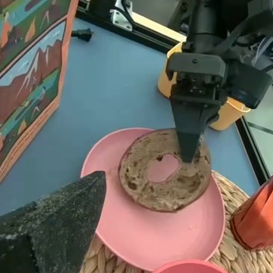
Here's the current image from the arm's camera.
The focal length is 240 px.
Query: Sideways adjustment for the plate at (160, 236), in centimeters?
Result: left 2.2 cm
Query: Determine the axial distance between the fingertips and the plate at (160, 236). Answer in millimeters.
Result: 133 mm
